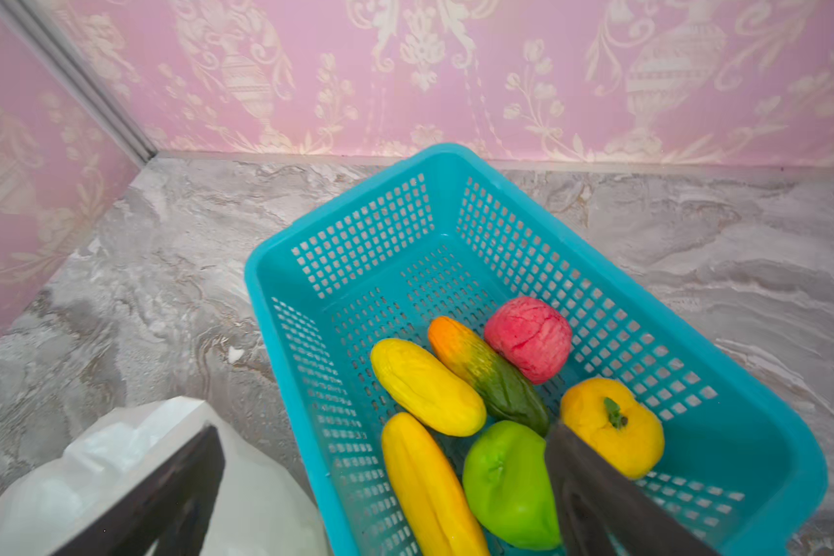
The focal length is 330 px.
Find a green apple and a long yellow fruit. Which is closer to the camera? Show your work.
Green apple: at (506, 484), depth ≈ 22.2 cm
Long yellow fruit: at (425, 484), depth ≈ 24.6 cm
Depths: 22.2 < 24.6
Answer: green apple
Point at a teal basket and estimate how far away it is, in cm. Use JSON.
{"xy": [435, 242], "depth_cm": 42.1}
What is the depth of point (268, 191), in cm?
54.2
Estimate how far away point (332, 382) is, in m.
0.316
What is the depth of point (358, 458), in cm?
26.2
